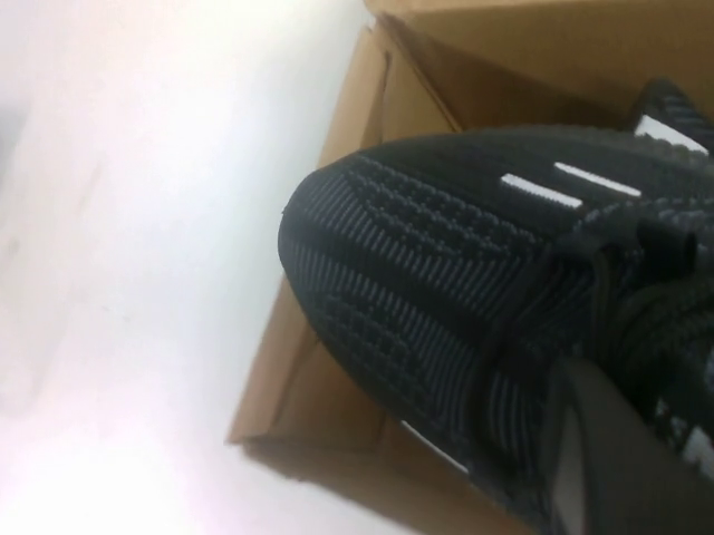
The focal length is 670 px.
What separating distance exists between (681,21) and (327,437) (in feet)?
0.797

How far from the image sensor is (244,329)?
481 mm

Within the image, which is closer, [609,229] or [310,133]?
[609,229]

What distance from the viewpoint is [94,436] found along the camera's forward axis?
516 mm

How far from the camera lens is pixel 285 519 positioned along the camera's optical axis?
412 mm

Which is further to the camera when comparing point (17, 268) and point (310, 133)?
point (17, 268)

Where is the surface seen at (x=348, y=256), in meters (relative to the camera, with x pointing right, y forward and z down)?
(0.000, 0.173, -0.005)

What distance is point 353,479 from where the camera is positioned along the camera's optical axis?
32.0cm

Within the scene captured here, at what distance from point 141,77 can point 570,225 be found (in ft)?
1.929

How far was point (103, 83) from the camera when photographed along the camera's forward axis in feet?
2.200

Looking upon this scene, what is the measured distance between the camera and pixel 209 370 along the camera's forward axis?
1.587 ft

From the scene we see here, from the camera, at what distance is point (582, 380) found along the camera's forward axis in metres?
0.101

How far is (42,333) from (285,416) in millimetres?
355

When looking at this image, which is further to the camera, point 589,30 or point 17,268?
point 17,268

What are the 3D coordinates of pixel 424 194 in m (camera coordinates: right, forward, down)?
(0.019, 0.163, -0.020)

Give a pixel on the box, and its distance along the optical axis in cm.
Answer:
[318,380], 33.4 cm

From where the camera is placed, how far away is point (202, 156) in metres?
0.566

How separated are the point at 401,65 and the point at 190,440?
0.292 metres
